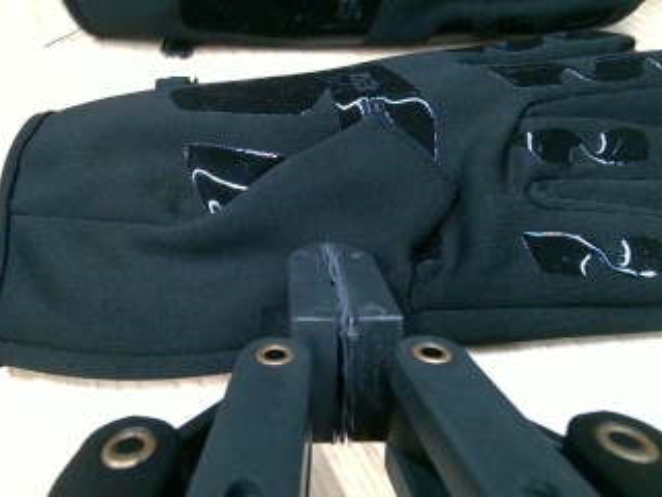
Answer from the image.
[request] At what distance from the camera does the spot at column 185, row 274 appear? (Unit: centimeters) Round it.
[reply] 11 cm
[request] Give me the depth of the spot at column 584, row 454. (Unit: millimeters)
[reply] 58 mm
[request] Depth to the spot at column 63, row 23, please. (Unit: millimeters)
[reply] 176 mm
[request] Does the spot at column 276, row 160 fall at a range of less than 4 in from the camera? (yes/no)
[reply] no
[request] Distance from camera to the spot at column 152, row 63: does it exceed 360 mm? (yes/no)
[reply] no
